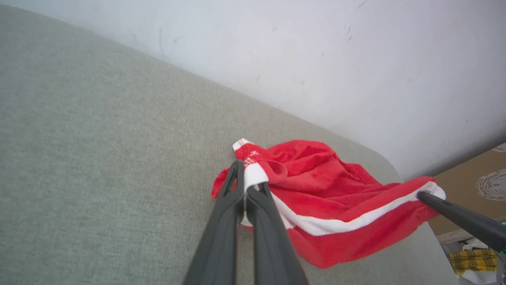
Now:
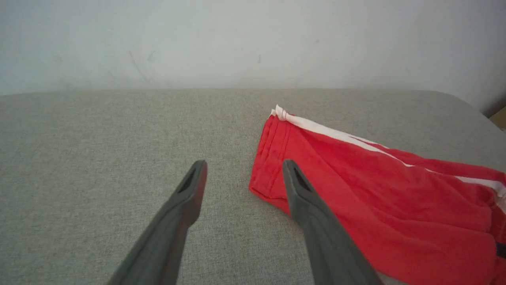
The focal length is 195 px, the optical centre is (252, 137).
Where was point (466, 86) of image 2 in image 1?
[399, 156]
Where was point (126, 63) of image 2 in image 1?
[154, 35]
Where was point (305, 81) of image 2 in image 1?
[285, 107]
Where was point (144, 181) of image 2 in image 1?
[160, 121]
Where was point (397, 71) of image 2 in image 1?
[352, 125]
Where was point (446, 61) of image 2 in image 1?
[388, 131]
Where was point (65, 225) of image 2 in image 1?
[95, 126]
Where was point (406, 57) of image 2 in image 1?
[361, 117]
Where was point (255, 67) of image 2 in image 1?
[253, 81]
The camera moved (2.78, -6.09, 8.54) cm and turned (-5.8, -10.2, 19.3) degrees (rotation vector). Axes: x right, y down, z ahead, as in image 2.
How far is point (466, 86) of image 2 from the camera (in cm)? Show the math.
In image 1: (399, 156)
Lens distortion: too large to triangulate
Estimated depth ≈ 63.3 cm
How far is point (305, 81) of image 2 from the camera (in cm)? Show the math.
In image 1: (285, 107)
Lens distortion: small
Corrected for the turn = (285, 107) rotated by (5.8, 10.2, -19.3) degrees = (307, 69)
Parallax in y = 69 - 81 = -12 px
Pixels from centre = 69 - 137 = -68 px
Depth = (focal length * move down - pixels from centre * move ahead) / parallax = (195 * (-6.09) - (-68) * 8.54) / (-12) = (-1187.55 - (-580.72)) / (-12) = -606.83 / (-12) = 50.6 cm
